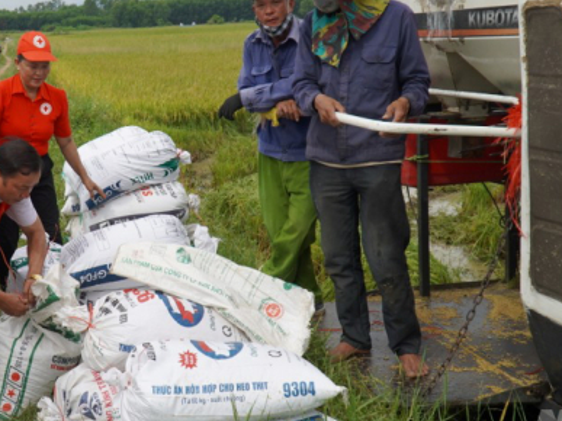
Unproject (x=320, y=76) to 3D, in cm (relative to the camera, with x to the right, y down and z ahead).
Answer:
(16, -57, 348)

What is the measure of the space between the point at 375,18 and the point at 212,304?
132 centimetres

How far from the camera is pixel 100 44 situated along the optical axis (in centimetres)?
3920

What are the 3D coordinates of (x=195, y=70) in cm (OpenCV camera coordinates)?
(-182, -298, 1740)

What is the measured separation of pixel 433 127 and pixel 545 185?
40 centimetres

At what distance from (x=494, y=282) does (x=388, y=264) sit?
1.19 meters

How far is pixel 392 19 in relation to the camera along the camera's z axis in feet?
11.0

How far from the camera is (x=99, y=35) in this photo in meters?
55.5

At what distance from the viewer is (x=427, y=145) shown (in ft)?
13.3

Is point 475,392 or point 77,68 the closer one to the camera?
point 475,392

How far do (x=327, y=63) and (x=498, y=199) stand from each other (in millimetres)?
3091

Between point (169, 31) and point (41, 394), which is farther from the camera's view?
point (169, 31)

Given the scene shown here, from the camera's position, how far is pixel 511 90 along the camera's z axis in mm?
3946

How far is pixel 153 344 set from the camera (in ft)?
9.63

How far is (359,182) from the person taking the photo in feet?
11.1

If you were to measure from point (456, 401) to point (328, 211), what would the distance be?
929mm

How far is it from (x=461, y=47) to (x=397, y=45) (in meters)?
0.83

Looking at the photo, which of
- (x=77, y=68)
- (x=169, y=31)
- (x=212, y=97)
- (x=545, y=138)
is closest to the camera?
(x=545, y=138)

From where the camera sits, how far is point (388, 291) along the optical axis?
3.39 m

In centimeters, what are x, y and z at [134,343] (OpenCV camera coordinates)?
(-56, 50, 311)

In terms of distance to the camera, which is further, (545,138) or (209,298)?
(209,298)

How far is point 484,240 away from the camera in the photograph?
19.8ft

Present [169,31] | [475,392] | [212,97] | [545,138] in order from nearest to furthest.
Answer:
[545,138] → [475,392] → [212,97] → [169,31]
